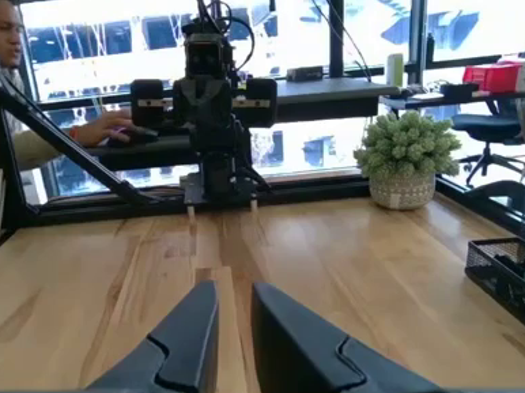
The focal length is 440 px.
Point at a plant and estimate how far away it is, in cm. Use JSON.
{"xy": [408, 143], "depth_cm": 62.3}
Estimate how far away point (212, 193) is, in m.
0.758
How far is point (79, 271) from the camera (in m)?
0.584
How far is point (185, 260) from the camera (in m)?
0.582
